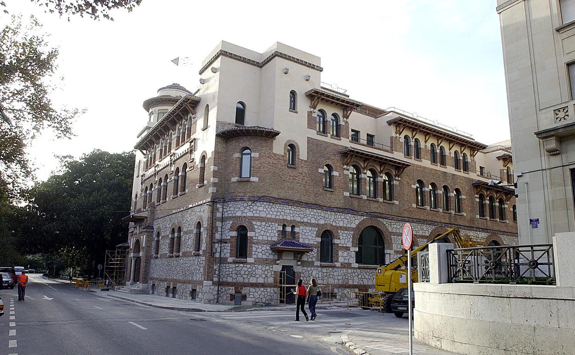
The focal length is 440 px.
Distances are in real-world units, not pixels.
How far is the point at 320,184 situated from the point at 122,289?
20.3 m

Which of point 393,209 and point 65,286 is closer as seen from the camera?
point 393,209

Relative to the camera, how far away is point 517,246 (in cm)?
980

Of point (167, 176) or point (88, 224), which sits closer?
point (167, 176)

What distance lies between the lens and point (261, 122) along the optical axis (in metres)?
28.6

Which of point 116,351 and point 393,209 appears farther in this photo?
point 393,209

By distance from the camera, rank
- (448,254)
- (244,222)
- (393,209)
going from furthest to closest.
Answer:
(393,209), (244,222), (448,254)

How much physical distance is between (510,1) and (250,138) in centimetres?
1510

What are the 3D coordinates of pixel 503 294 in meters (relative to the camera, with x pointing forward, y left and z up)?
(9.37, -4.59, -2.48)

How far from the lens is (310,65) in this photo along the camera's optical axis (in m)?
29.7

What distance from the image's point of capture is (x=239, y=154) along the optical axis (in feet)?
87.7

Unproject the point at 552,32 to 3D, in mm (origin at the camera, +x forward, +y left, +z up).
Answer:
(15711, -9418, 5172)

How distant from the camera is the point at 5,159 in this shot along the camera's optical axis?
19656mm

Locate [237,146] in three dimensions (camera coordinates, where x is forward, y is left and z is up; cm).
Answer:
(2678, 303, 189)

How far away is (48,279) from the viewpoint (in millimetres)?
75688

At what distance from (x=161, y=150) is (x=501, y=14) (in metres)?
28.3

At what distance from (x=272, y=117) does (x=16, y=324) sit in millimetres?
17675

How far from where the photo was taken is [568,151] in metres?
14.8

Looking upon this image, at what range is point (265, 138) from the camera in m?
26.7

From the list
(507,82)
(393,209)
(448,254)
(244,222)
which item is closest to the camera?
(448,254)

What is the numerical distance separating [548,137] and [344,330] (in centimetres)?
949

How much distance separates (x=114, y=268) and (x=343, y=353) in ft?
139

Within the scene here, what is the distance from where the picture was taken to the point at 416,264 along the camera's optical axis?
23844 millimetres
